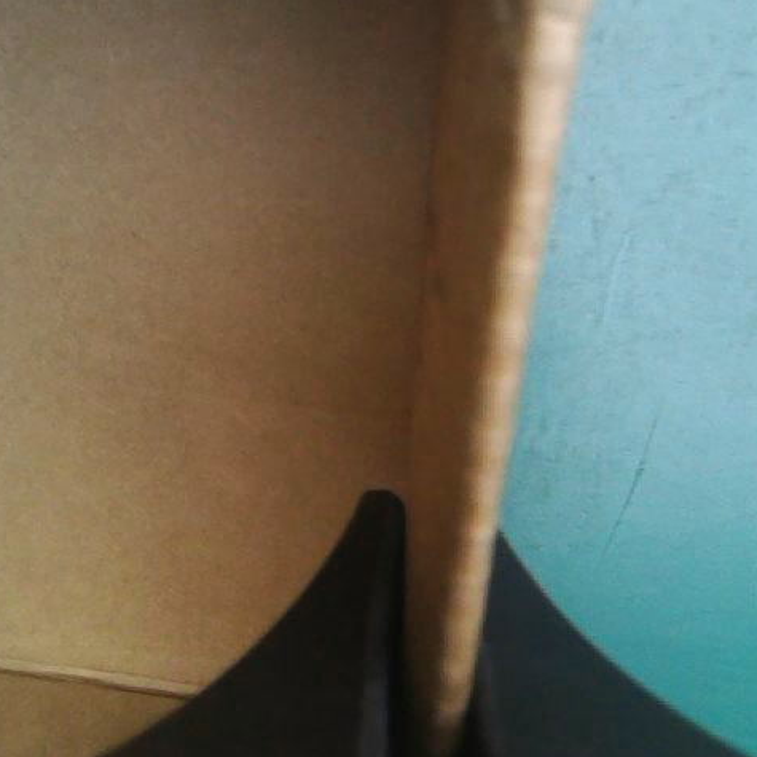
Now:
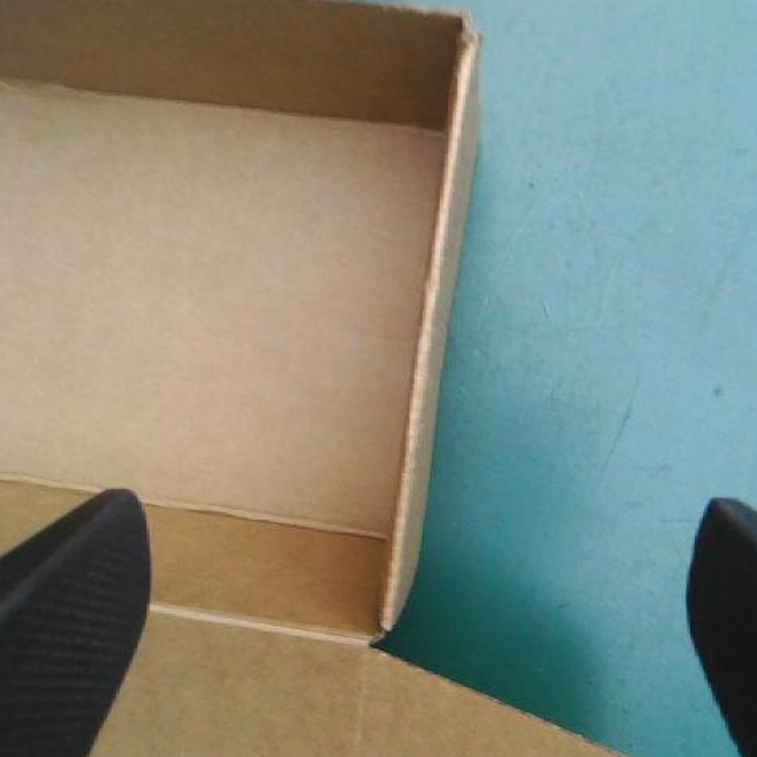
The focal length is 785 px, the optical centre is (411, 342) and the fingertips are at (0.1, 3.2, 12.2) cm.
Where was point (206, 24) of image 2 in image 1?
out of view
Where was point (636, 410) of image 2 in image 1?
[653, 463]
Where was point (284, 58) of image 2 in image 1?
out of view
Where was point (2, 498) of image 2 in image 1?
out of view
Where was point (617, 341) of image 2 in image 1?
[627, 363]
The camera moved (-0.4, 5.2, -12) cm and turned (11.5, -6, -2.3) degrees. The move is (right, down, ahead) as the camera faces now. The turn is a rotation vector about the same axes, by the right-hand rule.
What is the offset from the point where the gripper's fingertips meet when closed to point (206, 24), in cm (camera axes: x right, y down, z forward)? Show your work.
Match in image 1: out of view, so can't triangulate
Depth ≈ 26.9 cm
Right of the camera = (x − centre x) × depth ÷ focal length = (206 − 411) × 26.9 ÷ 785 = -7.0 cm
Down from the camera = (y − centre y) × depth ÷ focal length = (24 − 342) × 26.9 ÷ 785 = -10.9 cm
Offset = (right, down, depth) − fingertips = (-7.0, -10.9, 26.9) − (0.1, 3.2, 12.2) = (-7.1, -14.1, 14.7) cm
Would closing now pinch that exact spot? no
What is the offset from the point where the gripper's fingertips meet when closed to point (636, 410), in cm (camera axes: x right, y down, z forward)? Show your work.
Match in image 1: (653, 463)
Lens distortion: small
With the camera's turn undone = (653, 463) rotated by (-11.5, 6, 2.3) degrees = (754, 653)
Disparity in y = 653 − 410 = 243 px
Pixels from centre = 653 − 342 = 311 px
Depth = (focal length × move down − pixels from centre × move ahead) ÷ disparity = (785 × 5.2 − 311 × (-12)) ÷ 243 = (4082 − (-3732)) ÷ 243 = 7814 ÷ 243 = 32.2 cm
Right of the camera = (x − centre x) × depth ÷ focal length = (636 − 411) × 32.2 ÷ 785 = 9.2 cm
Down from the camera = (y − centre y) × depth ÷ focal length = (410 − 342) × 32.2 ÷ 785 = 2.8 cm
Offset = (right, down, depth) − fingertips = (9.2, 2.8, 32.2) − (0.1, 3.2, 12.2) = (9.1, -0.4, 20.0) cm
Would closing now pinch that exact spot? no
